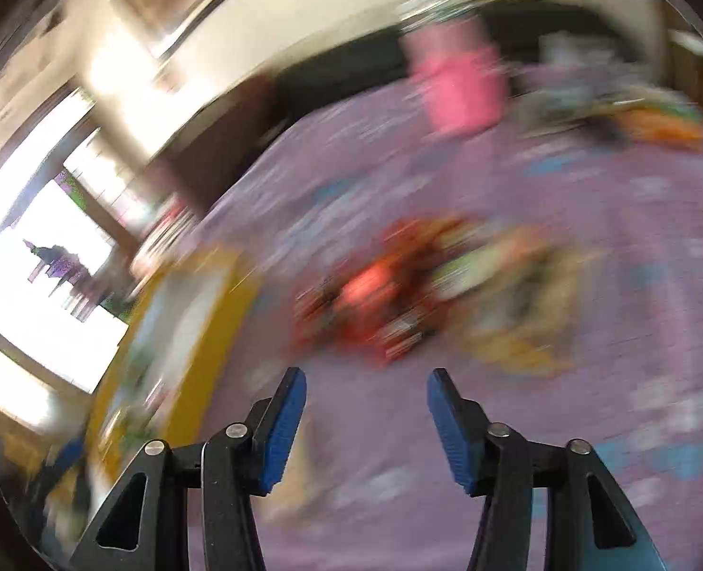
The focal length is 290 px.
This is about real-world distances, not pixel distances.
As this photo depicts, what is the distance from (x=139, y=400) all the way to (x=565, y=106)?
67.5 cm

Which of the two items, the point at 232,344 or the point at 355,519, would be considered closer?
the point at 355,519

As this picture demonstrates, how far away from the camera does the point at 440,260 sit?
0.685ft

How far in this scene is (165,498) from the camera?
4.6 centimetres

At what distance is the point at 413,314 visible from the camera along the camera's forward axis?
0.197 metres

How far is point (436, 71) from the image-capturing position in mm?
268

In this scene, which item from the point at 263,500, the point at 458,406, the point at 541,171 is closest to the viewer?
the point at 458,406

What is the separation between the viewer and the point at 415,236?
0.735 ft

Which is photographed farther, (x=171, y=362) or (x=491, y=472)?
(x=171, y=362)

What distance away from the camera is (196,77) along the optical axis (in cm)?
163.0

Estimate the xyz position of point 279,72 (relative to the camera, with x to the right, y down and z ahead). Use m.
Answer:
(-0.492, -1.408, 1.517)

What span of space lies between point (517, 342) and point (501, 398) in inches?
1.38

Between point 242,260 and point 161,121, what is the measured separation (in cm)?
301.7

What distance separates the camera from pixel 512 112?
29.5cm

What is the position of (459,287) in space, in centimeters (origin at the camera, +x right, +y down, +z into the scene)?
(7.2, 0.1, 18.7)

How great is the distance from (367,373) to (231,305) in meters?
0.167

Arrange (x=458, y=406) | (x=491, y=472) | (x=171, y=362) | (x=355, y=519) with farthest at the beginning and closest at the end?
(x=171, y=362) > (x=355, y=519) > (x=458, y=406) > (x=491, y=472)

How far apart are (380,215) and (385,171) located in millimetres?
76

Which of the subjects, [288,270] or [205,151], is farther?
[205,151]

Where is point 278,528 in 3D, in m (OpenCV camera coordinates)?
(-0.056, 0.173, 0.152)

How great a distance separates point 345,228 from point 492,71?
0.289 meters

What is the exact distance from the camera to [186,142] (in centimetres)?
113.4

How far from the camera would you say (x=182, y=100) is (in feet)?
6.110
